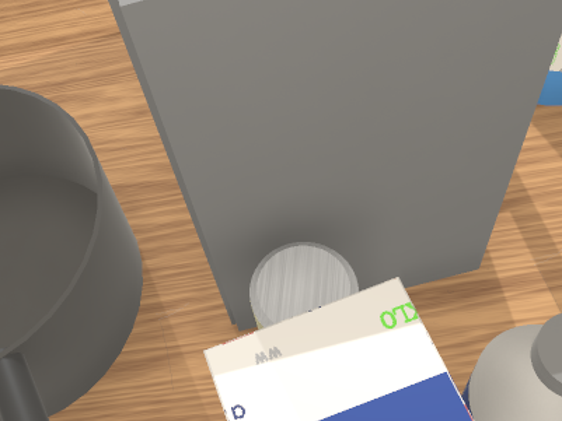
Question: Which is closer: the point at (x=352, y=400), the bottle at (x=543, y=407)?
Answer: the point at (x=352, y=400)

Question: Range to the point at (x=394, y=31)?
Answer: 28.3cm

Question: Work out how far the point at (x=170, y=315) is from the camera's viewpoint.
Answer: 51.9cm

